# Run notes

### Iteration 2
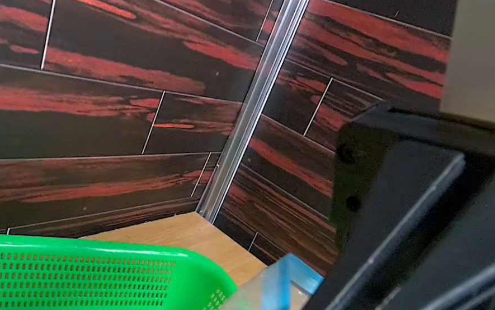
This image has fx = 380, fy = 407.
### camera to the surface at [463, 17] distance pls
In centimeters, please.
13.3

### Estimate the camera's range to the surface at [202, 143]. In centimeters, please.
82.9

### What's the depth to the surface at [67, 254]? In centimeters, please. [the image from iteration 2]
40.9

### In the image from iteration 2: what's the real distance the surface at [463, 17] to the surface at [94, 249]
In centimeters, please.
41.1


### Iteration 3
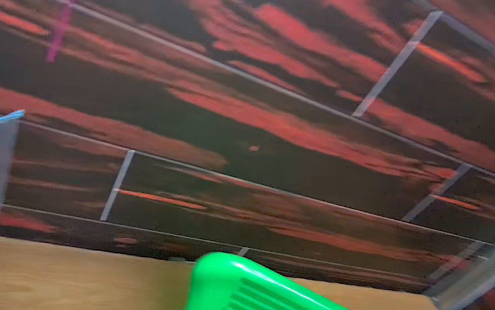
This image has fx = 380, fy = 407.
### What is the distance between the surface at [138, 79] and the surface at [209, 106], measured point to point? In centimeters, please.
8.0

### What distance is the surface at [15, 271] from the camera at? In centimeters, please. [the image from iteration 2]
37.1

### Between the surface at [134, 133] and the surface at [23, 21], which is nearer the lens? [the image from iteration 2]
surface at [23, 21]

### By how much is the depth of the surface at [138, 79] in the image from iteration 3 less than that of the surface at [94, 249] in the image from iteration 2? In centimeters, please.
9.2

